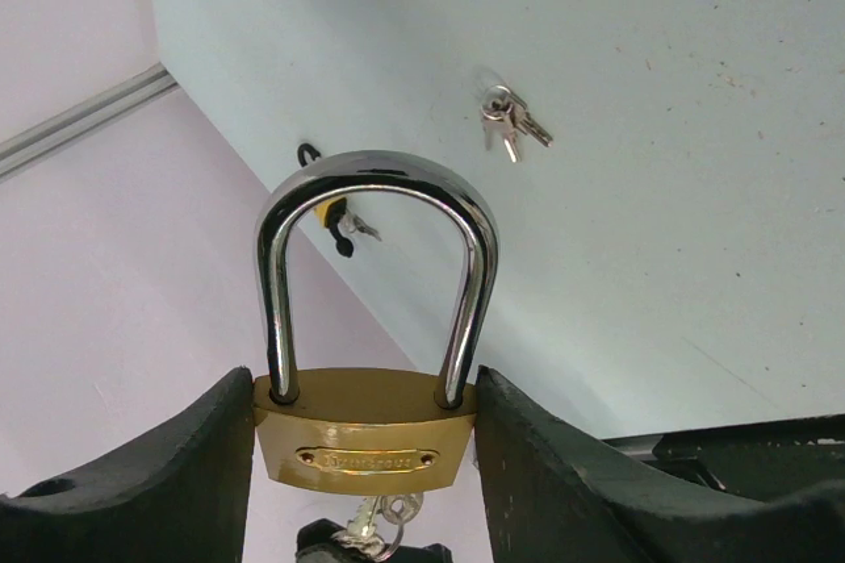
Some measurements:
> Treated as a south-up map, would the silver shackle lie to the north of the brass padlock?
no
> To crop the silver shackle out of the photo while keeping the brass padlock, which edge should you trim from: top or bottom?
top
